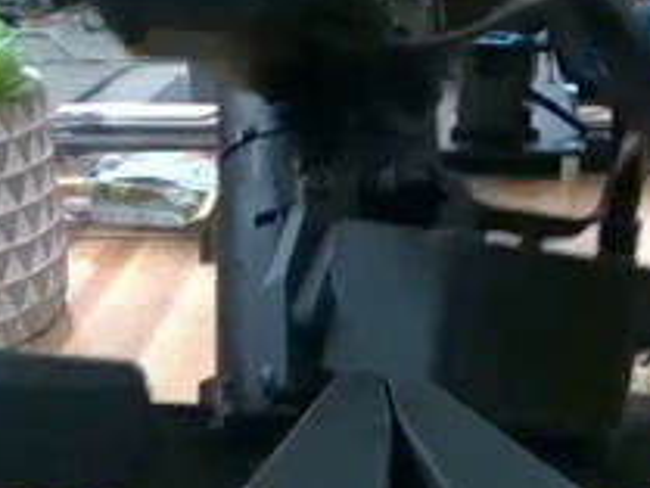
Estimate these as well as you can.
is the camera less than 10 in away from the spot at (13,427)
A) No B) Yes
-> B)
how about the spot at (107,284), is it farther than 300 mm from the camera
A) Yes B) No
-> A)
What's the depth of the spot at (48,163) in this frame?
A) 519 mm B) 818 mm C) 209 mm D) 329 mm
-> A)
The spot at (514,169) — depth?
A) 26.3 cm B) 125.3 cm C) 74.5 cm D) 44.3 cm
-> C)
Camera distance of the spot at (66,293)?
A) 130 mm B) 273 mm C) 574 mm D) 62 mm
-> C)
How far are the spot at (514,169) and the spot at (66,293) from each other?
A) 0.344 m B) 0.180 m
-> A)
